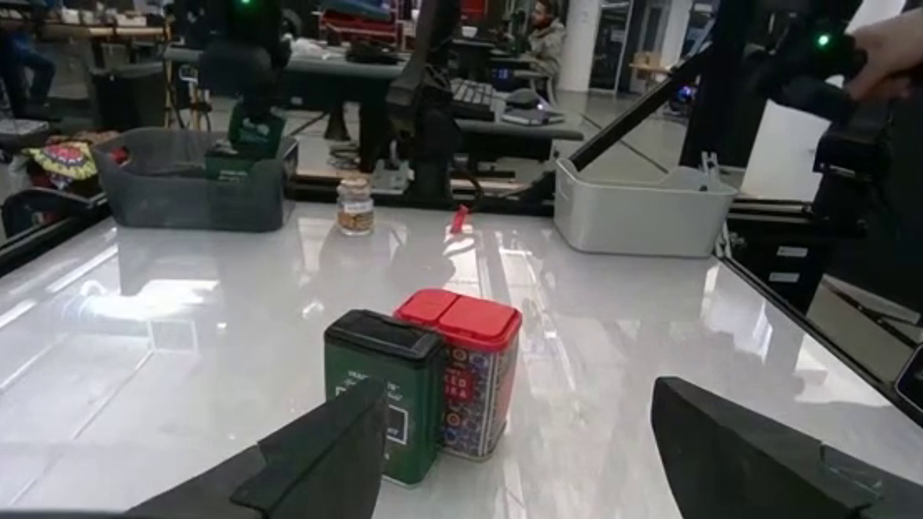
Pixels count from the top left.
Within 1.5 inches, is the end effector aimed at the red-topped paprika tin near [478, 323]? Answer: nope
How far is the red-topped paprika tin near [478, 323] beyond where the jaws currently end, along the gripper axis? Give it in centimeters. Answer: 17.2 centimeters
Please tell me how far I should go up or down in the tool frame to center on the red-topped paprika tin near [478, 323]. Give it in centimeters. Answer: 5.3 centimeters down
